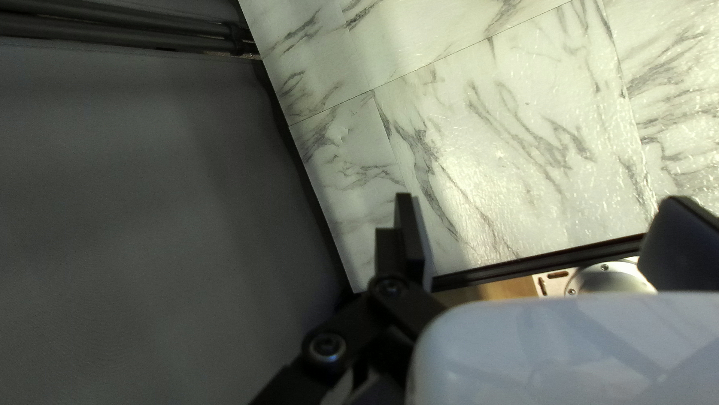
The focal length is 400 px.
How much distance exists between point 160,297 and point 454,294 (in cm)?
42.0

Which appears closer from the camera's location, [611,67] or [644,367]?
[644,367]

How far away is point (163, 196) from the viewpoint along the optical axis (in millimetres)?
466

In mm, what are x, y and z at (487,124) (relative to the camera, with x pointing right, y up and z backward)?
(175, 122, -562)

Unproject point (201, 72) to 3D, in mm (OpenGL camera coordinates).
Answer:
(-225, 197, -569)

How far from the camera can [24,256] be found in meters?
0.338

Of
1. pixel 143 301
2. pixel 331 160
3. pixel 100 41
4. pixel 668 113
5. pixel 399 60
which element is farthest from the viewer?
pixel 331 160

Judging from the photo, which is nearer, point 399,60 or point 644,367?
point 644,367

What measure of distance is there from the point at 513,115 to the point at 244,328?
45.2 centimetres

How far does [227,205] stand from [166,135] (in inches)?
4.52

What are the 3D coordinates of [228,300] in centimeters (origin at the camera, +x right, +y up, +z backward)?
(-16.6, -11.0, -50.5)

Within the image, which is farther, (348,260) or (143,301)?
(348,260)

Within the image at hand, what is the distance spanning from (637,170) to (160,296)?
0.586 m

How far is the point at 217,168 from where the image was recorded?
0.545 m

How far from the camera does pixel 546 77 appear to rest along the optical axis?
51.9cm

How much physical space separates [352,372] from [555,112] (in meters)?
0.527

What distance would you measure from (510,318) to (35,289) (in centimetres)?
40.3

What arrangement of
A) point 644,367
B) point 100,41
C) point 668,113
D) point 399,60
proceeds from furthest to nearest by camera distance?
point 399,60 > point 668,113 > point 100,41 > point 644,367

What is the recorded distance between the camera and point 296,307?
23.91 inches

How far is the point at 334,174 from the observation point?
26.28 inches

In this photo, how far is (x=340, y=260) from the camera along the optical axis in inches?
28.14

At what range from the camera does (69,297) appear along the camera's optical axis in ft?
1.175

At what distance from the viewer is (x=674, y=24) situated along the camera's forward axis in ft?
1.505
